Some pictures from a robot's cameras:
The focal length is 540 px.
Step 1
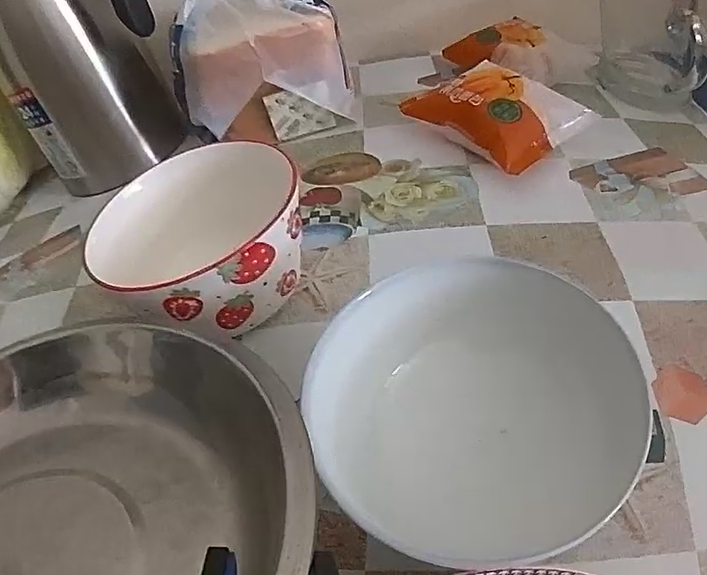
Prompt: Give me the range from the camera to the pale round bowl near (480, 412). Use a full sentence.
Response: The distance between the lens and the pale round bowl near (480, 412) is 7.8 inches.

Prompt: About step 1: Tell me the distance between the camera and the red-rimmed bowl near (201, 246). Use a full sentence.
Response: The z-distance from the camera to the red-rimmed bowl near (201, 246) is 12.0 inches.

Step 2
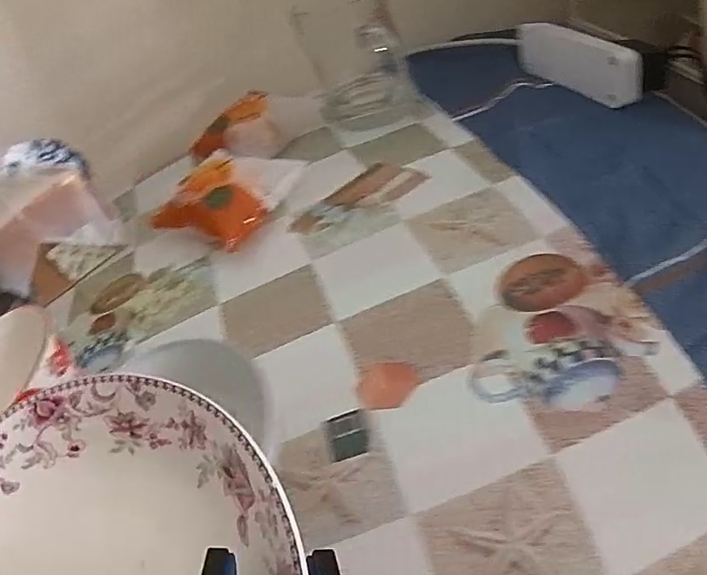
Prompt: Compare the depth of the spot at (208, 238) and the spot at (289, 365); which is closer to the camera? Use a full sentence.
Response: From the camera's viewpoint, the closer of the spot at (208, 238) and the spot at (289, 365) is the spot at (289, 365).

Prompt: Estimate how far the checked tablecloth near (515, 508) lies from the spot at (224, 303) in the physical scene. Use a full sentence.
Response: The spot at (224, 303) and the checked tablecloth near (515, 508) are 8.9 inches apart.

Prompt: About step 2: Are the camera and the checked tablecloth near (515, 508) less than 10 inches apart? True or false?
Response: True.

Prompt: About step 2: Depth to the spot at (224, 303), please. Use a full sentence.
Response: The camera depth at the spot at (224, 303) is 13.6 inches.

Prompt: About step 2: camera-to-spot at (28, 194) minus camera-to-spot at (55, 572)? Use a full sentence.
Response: Subtracting the depth of the spot at (55, 572) from that of the spot at (28, 194) gives 9.1 inches.

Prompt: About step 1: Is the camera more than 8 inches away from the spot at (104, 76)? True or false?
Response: True.

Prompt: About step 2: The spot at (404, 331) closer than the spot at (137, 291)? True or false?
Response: True.

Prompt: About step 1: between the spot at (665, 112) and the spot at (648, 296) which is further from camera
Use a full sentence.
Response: Between the spot at (648, 296) and the spot at (665, 112), the one that lies farther from the camera is the spot at (665, 112).

